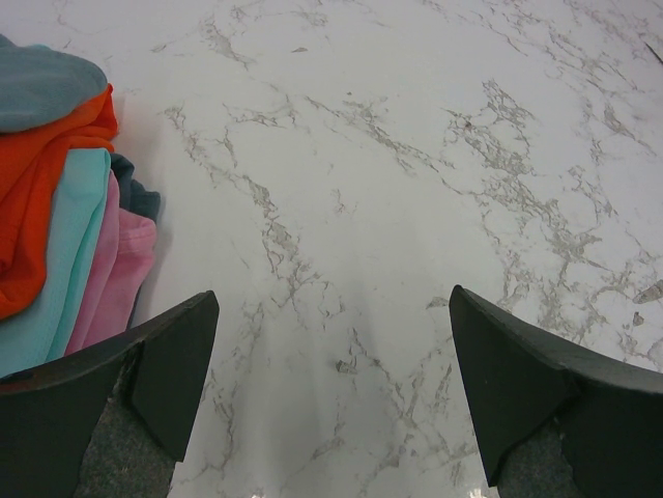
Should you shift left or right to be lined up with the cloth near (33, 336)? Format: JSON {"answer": "left"}
